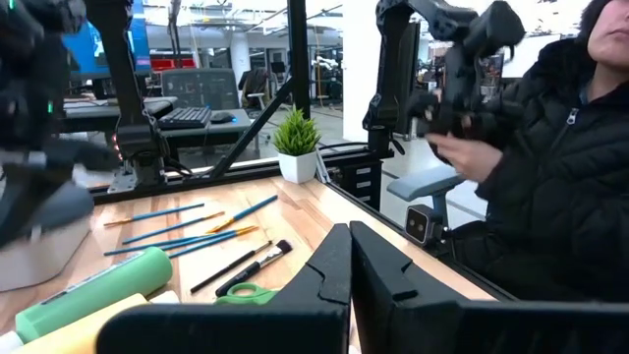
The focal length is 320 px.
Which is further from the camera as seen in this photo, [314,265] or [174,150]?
[174,150]

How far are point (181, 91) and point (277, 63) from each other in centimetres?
221.2

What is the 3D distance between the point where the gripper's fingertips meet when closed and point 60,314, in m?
0.322

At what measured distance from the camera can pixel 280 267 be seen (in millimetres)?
423

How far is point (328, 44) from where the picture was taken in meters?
4.023

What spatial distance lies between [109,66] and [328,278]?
0.685 meters

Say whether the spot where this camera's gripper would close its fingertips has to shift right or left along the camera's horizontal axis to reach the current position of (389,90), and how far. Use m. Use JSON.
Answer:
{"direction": "right", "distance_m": 0.171}

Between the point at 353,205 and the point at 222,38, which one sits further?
the point at 222,38

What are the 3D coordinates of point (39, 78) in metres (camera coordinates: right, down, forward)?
(-0.275, -0.101, 0.312)

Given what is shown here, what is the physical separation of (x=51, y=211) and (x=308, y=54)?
0.580m

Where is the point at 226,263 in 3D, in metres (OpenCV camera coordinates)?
(-0.125, 0.114, 0.438)

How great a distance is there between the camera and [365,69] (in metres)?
3.297

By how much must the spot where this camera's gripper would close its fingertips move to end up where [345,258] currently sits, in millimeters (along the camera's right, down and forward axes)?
(-3, 0, -32)

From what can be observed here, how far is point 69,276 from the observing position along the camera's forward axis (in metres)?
0.416

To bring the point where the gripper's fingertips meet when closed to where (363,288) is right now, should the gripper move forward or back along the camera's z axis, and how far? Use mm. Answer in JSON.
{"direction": "back", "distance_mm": 30}

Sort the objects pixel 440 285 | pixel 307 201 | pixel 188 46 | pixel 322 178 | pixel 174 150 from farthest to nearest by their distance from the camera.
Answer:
pixel 188 46 → pixel 174 150 → pixel 322 178 → pixel 307 201 → pixel 440 285

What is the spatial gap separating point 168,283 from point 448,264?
14.23 inches

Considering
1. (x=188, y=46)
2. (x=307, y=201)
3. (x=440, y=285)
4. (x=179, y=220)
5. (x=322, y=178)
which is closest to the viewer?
(x=440, y=285)

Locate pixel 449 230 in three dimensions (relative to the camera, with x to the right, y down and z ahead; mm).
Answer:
(185, 71, 445)

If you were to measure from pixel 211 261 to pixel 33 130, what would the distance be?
24.8cm

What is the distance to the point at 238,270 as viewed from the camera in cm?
41.9

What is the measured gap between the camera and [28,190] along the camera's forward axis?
296 mm

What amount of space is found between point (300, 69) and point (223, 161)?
0.918 feet

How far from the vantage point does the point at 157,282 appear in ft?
1.194

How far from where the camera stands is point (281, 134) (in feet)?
2.353

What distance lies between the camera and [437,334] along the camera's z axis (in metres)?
0.043
